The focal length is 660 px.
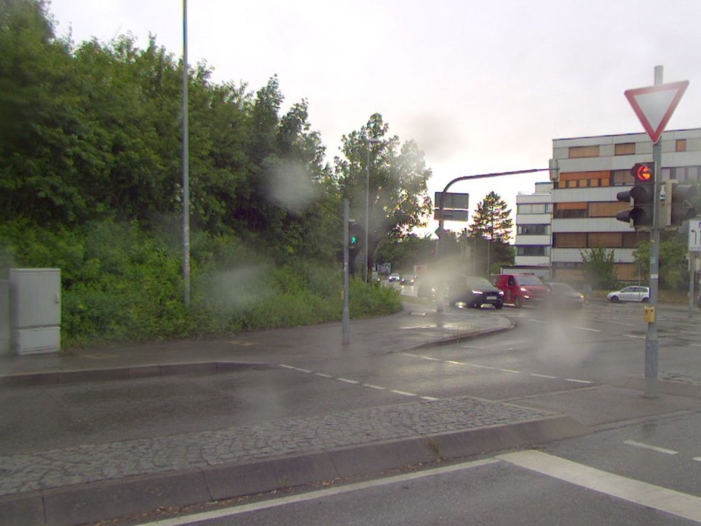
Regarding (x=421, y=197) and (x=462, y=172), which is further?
(x=421, y=197)

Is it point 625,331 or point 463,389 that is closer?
point 463,389

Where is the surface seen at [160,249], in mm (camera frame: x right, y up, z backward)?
(-5161, 331, -18132)

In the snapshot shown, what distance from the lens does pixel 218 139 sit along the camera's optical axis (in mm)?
22389

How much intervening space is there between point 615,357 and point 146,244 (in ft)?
39.7

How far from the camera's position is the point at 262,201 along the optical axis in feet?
77.3

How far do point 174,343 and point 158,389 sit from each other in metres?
2.24

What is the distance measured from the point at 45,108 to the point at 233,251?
260 inches

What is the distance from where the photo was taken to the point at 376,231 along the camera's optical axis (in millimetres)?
47011

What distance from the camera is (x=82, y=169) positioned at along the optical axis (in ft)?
56.5

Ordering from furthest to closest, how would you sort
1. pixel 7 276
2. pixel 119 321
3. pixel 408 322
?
pixel 408 322 > pixel 119 321 > pixel 7 276

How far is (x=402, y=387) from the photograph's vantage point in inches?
354

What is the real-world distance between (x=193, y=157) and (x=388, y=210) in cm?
2764

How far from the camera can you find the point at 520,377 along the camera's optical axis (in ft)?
32.9

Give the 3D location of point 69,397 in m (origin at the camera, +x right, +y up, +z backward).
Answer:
(-5.43, -2.51, -12.92)

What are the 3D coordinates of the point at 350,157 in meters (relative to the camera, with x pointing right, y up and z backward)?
(0.01, 9.14, -60.02)

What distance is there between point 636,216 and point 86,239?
1182 centimetres

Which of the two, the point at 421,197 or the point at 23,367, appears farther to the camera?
the point at 421,197

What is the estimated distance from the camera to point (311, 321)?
1850cm

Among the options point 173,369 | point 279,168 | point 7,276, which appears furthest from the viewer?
point 279,168

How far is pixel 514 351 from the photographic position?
13.5 metres

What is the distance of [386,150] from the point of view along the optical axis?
1933 inches

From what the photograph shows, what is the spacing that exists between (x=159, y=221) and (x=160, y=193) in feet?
2.85
